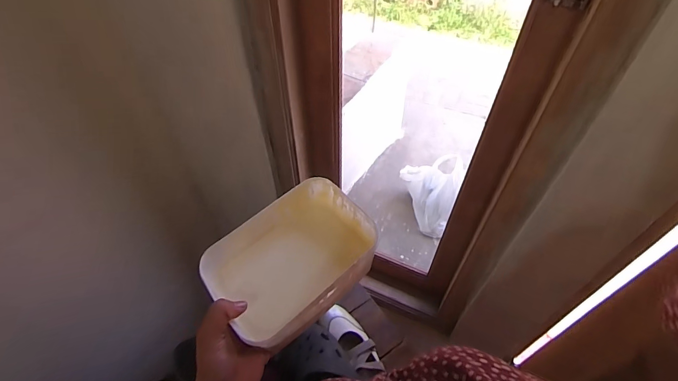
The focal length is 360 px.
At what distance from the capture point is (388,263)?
1.005 m

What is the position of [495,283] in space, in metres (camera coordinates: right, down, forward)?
(0.298, 0.178, 0.689)

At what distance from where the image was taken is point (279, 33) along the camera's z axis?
54.7 cm

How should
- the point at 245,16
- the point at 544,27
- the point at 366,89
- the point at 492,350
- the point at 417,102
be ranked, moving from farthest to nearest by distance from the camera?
1. the point at 417,102
2. the point at 366,89
3. the point at 492,350
4. the point at 245,16
5. the point at 544,27

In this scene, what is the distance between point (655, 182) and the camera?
1.400 feet

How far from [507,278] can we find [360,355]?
0.313 m

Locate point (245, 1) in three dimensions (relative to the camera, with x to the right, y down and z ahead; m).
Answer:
(-0.131, -0.265, 0.506)

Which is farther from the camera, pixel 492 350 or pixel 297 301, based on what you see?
pixel 492 350

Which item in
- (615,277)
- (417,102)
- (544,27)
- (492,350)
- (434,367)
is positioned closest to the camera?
(434,367)

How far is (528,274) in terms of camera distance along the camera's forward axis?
2.116ft

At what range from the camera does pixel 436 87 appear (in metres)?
2.239

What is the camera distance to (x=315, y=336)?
0.673 m

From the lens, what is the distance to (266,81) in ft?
1.974

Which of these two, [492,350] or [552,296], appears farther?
[492,350]

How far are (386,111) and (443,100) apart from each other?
74.3 cm

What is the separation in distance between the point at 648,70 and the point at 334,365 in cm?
59.7

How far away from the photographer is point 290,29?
0.547 meters

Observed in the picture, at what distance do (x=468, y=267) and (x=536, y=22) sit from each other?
0.456 meters

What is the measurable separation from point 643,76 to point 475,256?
1.360 ft

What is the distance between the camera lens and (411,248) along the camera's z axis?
56.50 inches

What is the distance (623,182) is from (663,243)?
0.134 m

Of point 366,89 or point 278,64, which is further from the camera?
point 366,89

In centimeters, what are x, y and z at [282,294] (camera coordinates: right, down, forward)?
(-7.1, 13.1, 45.4)
